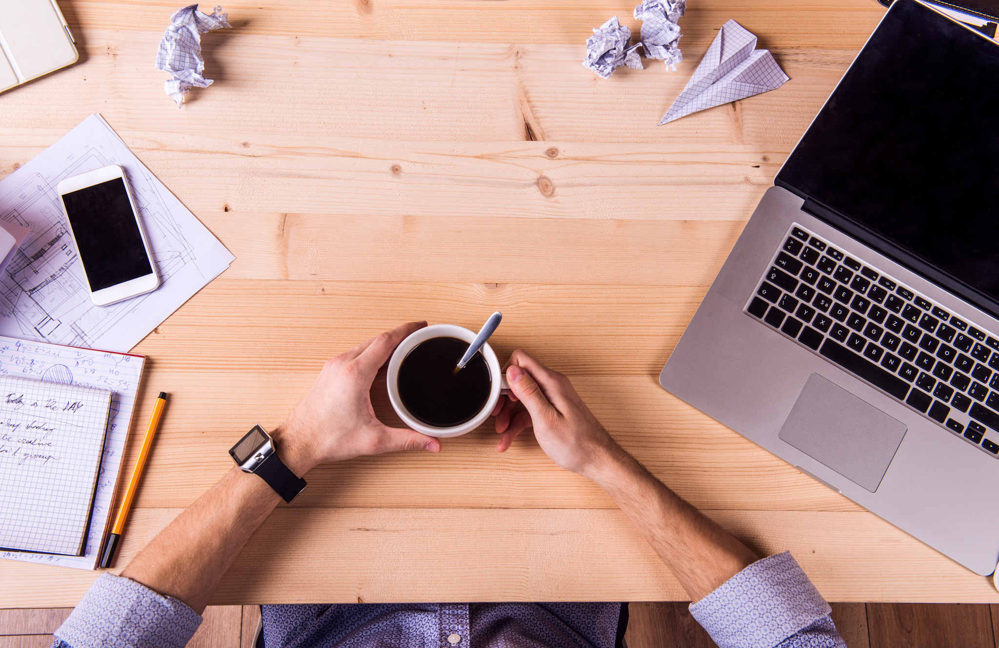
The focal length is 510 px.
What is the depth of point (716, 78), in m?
0.813
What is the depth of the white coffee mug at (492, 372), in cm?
62.6
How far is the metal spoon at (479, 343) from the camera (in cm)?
59.8
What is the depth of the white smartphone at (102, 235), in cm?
74.8
